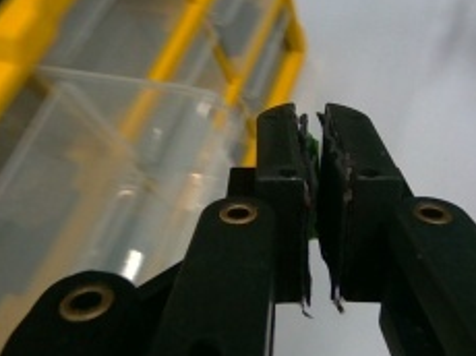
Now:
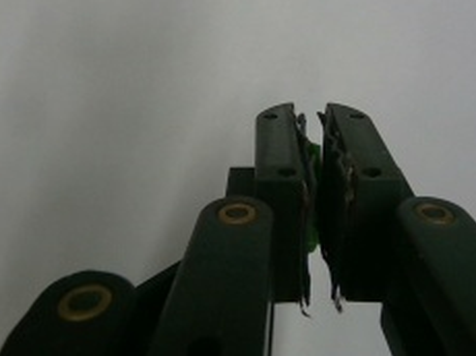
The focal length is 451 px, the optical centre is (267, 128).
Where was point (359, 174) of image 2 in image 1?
on the gripper
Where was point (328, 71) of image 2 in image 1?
hidden
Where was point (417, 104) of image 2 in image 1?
out of view
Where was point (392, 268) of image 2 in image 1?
on the gripper
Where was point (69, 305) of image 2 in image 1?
on the gripper
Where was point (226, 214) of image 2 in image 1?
on the gripper
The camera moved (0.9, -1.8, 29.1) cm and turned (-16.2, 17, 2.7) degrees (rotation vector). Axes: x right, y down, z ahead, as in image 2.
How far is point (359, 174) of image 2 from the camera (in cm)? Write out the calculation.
In image 1: it moves with the camera, so can't triangulate
Estimated depth: about 7.7 cm
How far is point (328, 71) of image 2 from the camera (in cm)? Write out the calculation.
In image 1: hidden, so can't triangulate
Estimated depth: about 15.9 cm
